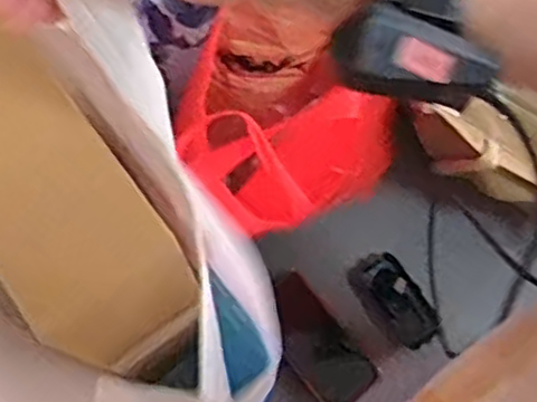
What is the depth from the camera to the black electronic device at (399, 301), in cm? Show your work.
Edge pixels: (365, 256), (424, 345)
Physical span across the line of sight ≈ 12.8 cm
Span in the image = √((424 − 365)² + (345 − 256)²) = 107 px
Focal length ≈ 730 px
Distance from the camera = focal length × physical span ÷ span in the image = 730 × 12.8 ÷ 107 = 87.3 cm
